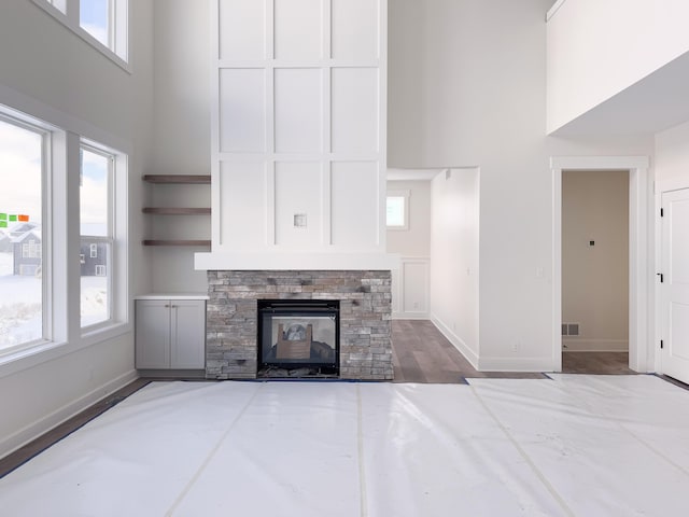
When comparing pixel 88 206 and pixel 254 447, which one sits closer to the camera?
pixel 254 447

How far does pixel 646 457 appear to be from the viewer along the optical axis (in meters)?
2.91

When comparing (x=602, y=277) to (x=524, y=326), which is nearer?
(x=524, y=326)

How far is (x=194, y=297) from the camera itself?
15.2 ft

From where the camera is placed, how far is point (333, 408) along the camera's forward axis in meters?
3.76

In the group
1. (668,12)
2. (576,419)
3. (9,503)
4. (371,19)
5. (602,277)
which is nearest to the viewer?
(9,503)

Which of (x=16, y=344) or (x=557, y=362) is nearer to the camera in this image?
(x=16, y=344)

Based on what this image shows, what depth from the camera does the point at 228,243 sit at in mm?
4570

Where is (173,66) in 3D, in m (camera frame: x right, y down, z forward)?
(-1.95, -2.20, 5.08)

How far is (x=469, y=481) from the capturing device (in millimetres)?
2586

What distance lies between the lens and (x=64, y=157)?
3.55m

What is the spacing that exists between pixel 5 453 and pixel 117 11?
410cm

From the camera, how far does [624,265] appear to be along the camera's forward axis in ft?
19.5

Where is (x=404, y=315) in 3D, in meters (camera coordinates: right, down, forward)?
(1.14, 1.08, 8.49)

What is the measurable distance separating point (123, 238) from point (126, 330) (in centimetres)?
93

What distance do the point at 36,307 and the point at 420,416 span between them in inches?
123

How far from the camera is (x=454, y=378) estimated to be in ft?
15.3

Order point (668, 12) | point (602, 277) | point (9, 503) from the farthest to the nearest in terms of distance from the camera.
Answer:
point (602, 277) → point (668, 12) → point (9, 503)

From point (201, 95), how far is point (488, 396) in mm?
4420

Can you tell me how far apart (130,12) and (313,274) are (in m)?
3.27

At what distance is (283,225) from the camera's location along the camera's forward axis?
457cm

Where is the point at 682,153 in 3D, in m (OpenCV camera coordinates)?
(3.44, -1.07, 4.52)

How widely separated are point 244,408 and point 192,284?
1875 millimetres
